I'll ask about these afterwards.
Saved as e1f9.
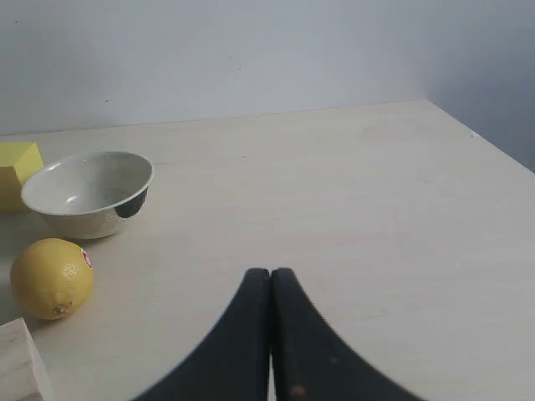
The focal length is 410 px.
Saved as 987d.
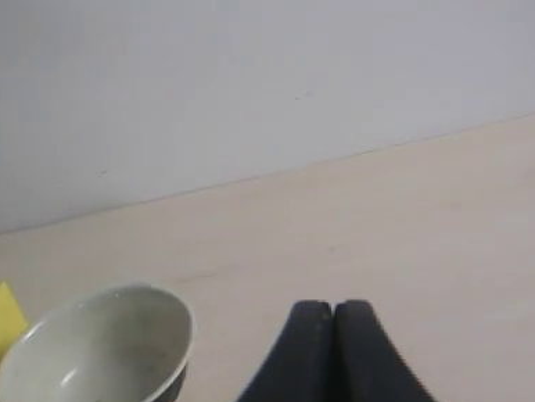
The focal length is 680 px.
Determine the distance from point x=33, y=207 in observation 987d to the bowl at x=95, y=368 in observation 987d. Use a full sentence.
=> The distance of point x=33, y=207 in observation 987d from the bowl at x=95, y=368 in observation 987d is about 24.7 centimetres.
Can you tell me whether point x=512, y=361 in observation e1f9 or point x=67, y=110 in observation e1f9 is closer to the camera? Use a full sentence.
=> The nearer to the camera, of point x=512, y=361 in observation e1f9 and point x=67, y=110 in observation e1f9, is point x=512, y=361 in observation e1f9.
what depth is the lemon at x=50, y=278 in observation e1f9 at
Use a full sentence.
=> The estimated depth of the lemon at x=50, y=278 in observation e1f9 from the camera is 31.2 centimetres.
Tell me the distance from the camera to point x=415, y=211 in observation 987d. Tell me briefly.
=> The depth of point x=415, y=211 in observation 987d is 60.4 centimetres.
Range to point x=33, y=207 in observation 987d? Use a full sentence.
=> Point x=33, y=207 in observation 987d appears at a camera distance of 69.5 centimetres.
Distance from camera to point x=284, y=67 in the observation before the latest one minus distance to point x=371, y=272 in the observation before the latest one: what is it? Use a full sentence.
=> From the camera, point x=284, y=67 in the observation before the latest one is more distant than point x=371, y=272 in the observation before the latest one by 28.5 centimetres.
